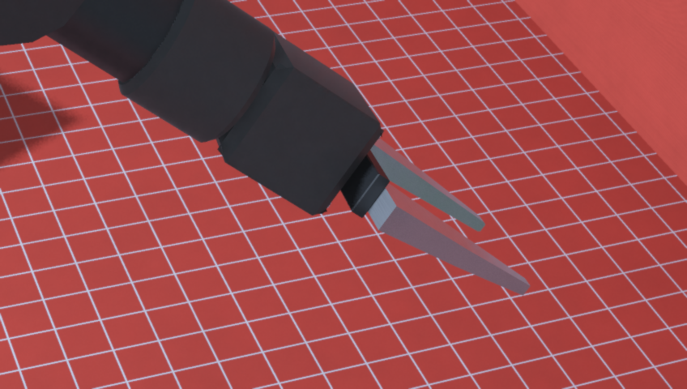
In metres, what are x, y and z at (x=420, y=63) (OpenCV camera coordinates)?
(0.057, -0.097, 1.174)

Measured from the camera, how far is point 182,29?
59.8 centimetres

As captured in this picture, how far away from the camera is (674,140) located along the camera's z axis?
3.555 ft

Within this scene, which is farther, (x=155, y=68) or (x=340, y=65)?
(x=340, y=65)

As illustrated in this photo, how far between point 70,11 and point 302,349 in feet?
1.223

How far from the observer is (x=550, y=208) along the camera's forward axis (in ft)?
3.430

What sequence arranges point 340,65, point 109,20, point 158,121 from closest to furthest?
point 109,20 < point 158,121 < point 340,65

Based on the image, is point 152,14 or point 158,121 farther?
point 158,121

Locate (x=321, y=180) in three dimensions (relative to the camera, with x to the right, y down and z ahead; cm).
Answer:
(-0.9, -0.6, 63.0)

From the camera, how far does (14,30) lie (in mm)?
585

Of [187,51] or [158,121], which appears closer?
[187,51]

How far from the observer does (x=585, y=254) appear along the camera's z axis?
101.0cm

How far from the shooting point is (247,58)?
0.610 meters

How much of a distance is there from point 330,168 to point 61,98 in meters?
0.510

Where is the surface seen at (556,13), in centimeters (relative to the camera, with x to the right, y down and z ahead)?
(16.1, -13.7, 120.4)

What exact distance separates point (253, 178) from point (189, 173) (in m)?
0.423

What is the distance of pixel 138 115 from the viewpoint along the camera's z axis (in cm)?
109.1

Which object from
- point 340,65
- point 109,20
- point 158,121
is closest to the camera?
point 109,20

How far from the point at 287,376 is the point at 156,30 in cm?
34.4

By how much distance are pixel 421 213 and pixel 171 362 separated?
31.5cm

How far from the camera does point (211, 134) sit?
0.620m

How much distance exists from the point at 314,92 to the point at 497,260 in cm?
10.6

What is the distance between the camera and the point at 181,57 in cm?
60.0
